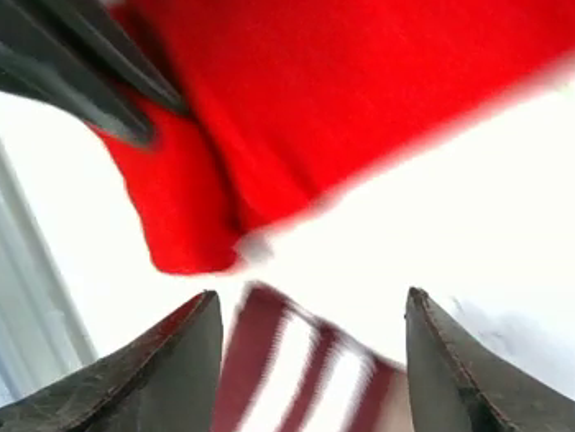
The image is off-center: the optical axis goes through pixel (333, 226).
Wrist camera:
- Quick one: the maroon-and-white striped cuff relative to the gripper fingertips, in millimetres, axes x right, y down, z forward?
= -4, 35, 63
